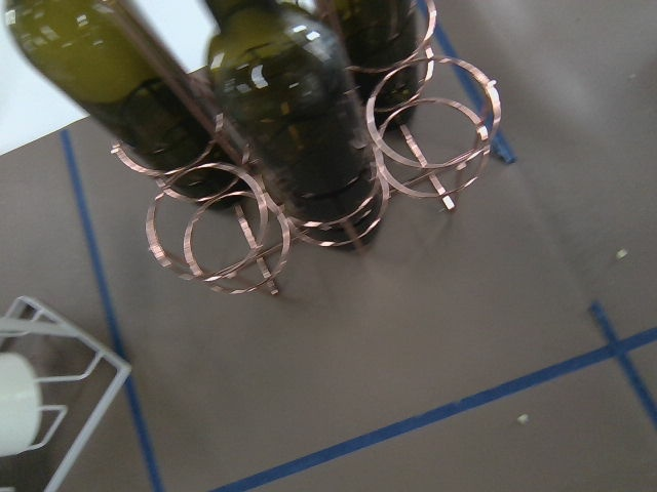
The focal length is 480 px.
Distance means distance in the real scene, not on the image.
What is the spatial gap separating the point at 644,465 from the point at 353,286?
0.843 feet

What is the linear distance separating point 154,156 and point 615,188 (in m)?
0.38

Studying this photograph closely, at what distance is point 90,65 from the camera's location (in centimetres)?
28.3

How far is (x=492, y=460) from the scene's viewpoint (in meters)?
0.37

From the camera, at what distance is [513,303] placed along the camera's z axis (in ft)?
1.29

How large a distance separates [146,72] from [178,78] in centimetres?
1.9

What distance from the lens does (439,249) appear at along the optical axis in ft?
1.36

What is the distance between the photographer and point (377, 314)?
41.0 centimetres

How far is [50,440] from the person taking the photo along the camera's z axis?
43.0cm

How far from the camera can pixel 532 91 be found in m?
0.43

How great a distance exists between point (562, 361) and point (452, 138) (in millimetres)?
211

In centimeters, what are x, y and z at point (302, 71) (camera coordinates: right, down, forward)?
(-1.3, -8.9, 23.8)

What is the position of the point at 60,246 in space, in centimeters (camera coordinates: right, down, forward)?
(-26.7, -0.2, 47.4)

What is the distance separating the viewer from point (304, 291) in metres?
0.42

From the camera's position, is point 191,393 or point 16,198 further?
point 16,198

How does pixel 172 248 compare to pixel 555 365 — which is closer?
pixel 555 365

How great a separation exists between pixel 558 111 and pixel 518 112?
3.4 cm

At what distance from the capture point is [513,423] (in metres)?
0.37

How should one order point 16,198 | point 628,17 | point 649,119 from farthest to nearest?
point 16,198
point 628,17
point 649,119

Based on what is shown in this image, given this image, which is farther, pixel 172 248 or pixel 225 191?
pixel 172 248

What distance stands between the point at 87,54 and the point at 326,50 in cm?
14.5

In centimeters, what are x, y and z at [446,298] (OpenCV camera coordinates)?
(9.9, 4.2, 40.3)

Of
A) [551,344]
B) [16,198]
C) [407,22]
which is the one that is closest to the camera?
[407,22]
